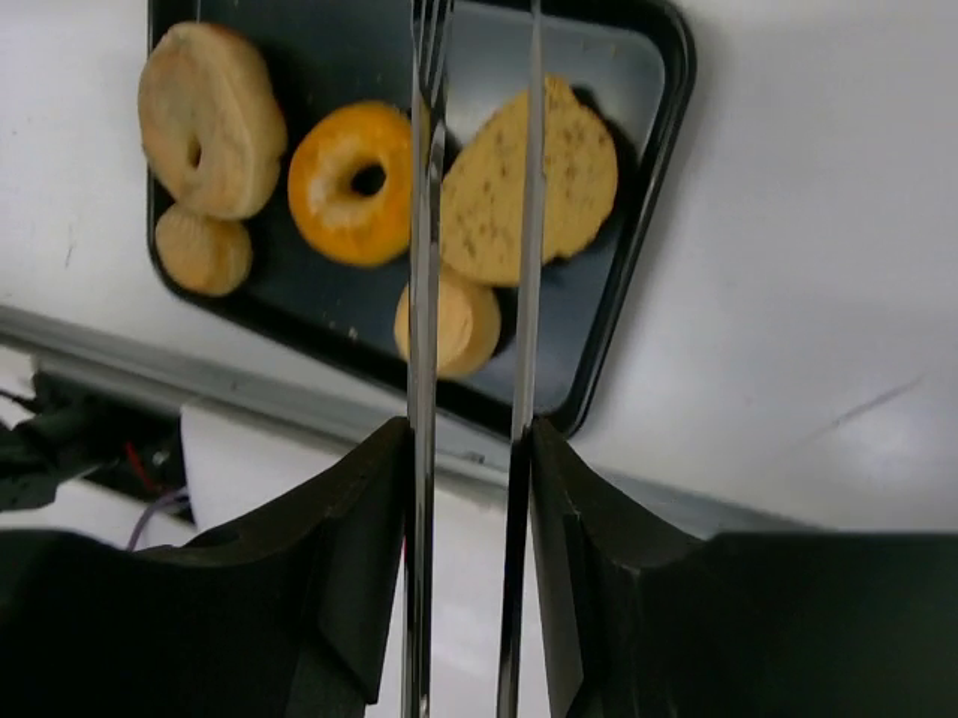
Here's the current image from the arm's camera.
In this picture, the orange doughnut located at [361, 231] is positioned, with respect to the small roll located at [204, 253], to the right.
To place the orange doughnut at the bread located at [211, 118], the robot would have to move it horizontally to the left in the image.
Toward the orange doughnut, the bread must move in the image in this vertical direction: down.
